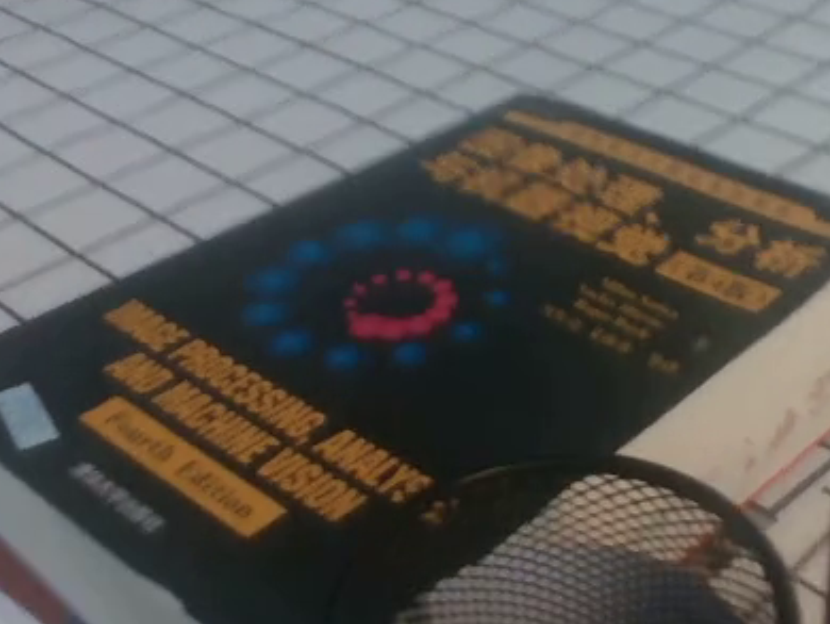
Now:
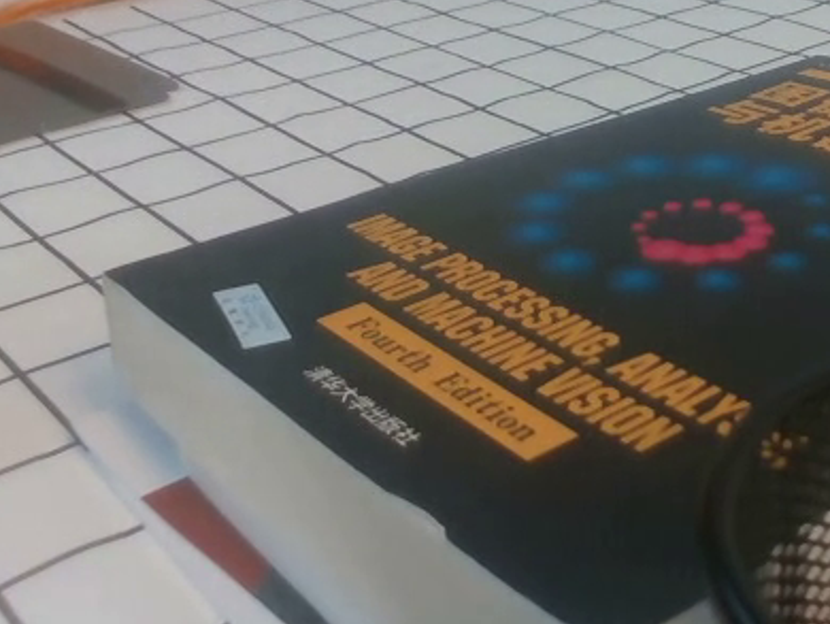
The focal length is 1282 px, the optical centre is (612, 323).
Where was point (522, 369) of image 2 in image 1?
[246, 452]
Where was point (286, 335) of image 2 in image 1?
[54, 433]
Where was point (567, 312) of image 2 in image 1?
[285, 394]
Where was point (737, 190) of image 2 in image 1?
[433, 258]
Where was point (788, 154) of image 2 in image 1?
[480, 215]
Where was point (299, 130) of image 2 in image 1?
[70, 155]
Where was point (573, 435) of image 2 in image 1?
[283, 511]
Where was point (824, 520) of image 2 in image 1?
[437, 587]
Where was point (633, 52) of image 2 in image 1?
[383, 47]
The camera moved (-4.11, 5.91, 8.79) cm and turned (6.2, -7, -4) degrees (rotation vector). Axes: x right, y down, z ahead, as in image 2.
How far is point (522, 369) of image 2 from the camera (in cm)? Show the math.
Same point in image 1: (246, 452)
Lens distortion: small
With the camera's turn undone = (246, 452) rotated by (-6.2, 7, 4) degrees = (393, 568)
Shift in y = 568 − 369 = 199 px
Pixels from centre = 568 − 323 = 245 px
Depth = (focal length × move down − pixels from centre × move ahead) / shift = (1282 × 5.91 − 245 × 8.79) / 199 = (7576.62 − 2153.55) / 199 = 5423.07 / 199 = 27.3 cm
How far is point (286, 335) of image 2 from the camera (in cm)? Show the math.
Same point in image 1: (54, 433)
Lens distortion: small
With the camera's turn undone = (54, 433) rotated by (-6.2, 7, 4) degrees = (215, 534)
Shift in y = 534 − 335 = 199 px
Pixels from centre = 534 − 323 = 211 px
Depth = (focal length × move down − pixels from centre × move ahead) / shift = (1282 × 5.91 − 211 × 8.79) / 199 = (7576.62 − 1854.69) / 199 = 5721.93 / 199 = 28.8 cm
